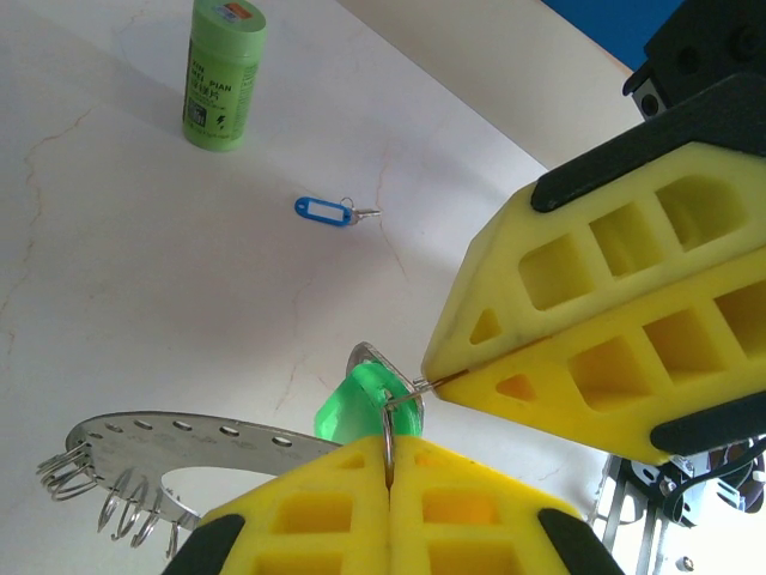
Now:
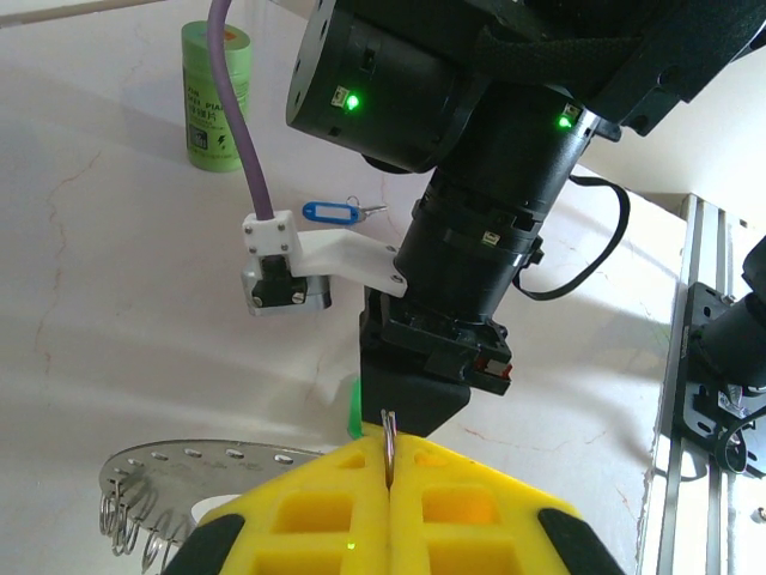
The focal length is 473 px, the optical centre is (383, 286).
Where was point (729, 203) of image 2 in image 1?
hidden
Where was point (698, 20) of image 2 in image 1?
moved
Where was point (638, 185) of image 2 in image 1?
hidden
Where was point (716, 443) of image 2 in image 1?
[660, 491]
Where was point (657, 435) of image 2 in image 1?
[605, 477]
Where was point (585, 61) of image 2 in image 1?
moved
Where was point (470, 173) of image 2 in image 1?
moved
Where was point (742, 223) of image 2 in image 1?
hidden
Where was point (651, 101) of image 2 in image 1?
moved
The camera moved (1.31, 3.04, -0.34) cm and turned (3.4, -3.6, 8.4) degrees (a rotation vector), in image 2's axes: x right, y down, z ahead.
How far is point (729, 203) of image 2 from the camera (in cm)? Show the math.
Match in image 1: hidden, so can't triangulate
Depth by eye ≈ 61.5 cm
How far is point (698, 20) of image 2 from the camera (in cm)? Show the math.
Match in image 1: it moved, so can't triangulate
Depth by eye ≈ 13.7 cm
